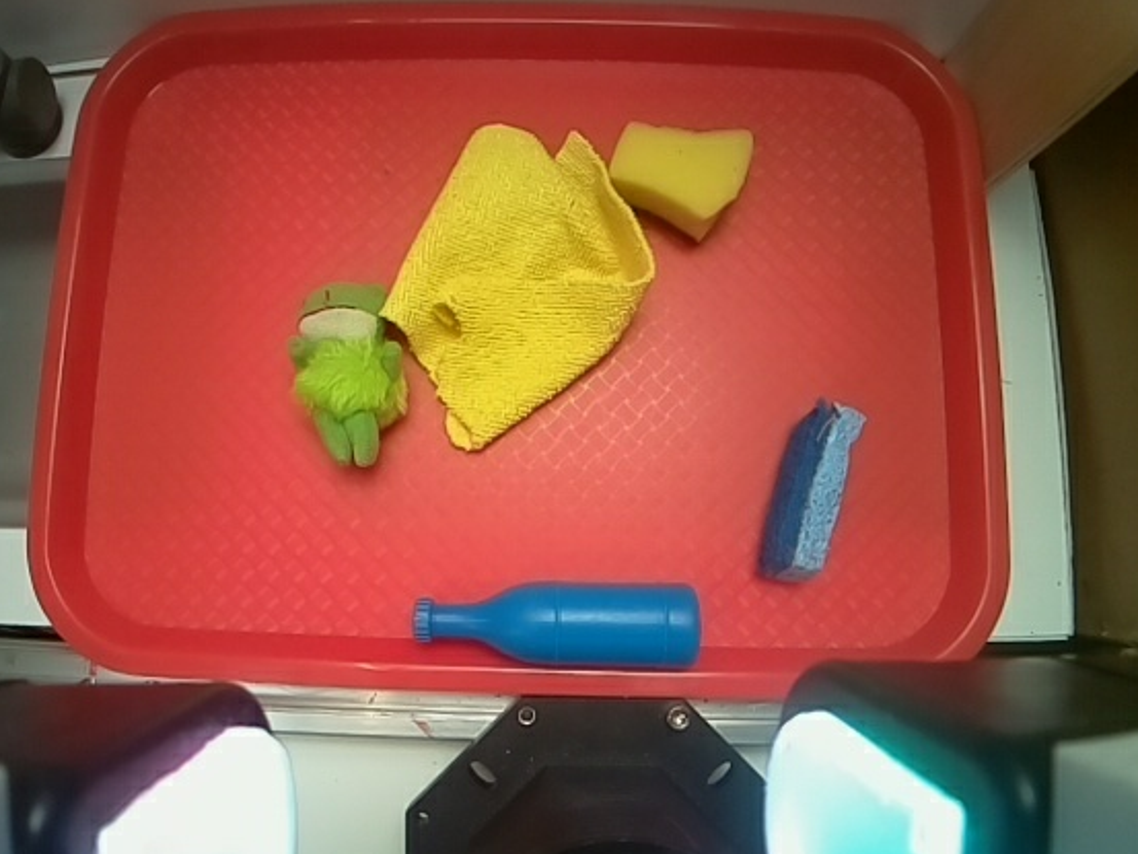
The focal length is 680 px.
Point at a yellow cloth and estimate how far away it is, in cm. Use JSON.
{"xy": [525, 289], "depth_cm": 29.4}
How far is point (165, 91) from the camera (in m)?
0.33
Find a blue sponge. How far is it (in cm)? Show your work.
Pixel: (813, 488)
Endpoints: (785, 581), (833, 404)
Size in the image = sqrt((833 - 785)**2 + (581 - 404)**2) = 183 px
Physical size ~ 7.3 cm
Depth = focal length * physical size / size in the image = 680 * 7.3 / 183 = 27.1 cm
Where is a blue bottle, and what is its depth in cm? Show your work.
Pixel: (569, 626)
Endpoints: (412, 627), (700, 627)
Size in the image = 700 - 412 = 288 px
Physical size ~ 11.3 cm
Depth = focal length * physical size / size in the image = 680 * 11.3 / 288 = 26.7 cm
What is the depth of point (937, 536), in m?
0.28
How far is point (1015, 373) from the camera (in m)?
0.29
